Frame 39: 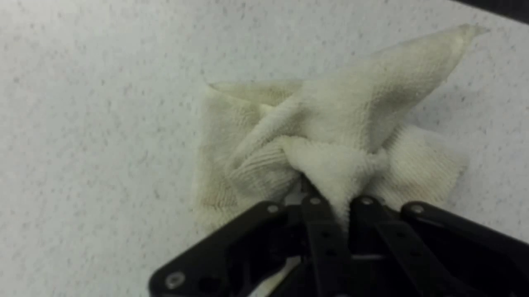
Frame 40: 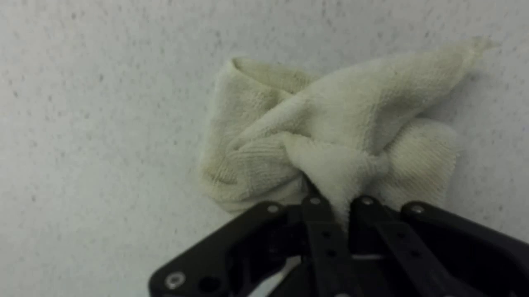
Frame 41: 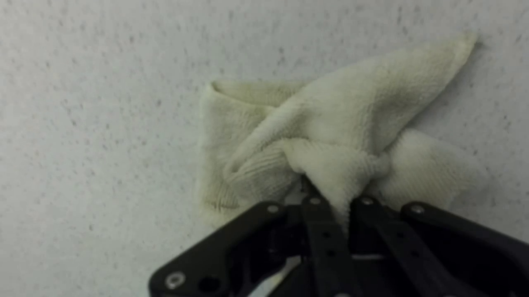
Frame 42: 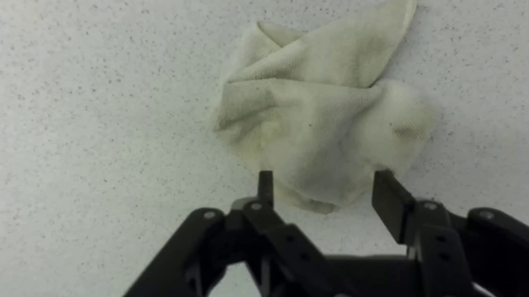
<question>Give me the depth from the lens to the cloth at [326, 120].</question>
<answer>around 220 mm</answer>
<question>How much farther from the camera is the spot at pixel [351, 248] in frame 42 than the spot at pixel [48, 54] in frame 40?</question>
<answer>154 mm</answer>
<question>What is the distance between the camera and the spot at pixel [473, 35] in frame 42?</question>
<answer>around 235 mm</answer>
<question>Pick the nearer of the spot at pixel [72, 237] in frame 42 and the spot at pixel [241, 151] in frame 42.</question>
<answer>the spot at pixel [241, 151] in frame 42</answer>
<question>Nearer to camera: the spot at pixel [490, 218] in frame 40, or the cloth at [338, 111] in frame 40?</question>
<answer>the cloth at [338, 111] in frame 40</answer>
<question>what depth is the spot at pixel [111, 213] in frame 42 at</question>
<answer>around 283 mm</answer>
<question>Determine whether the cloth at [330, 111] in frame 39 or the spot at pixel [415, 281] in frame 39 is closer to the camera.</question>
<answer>the spot at pixel [415, 281] in frame 39</answer>
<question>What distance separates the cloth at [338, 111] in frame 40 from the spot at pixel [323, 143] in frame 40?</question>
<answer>around 16 mm</answer>
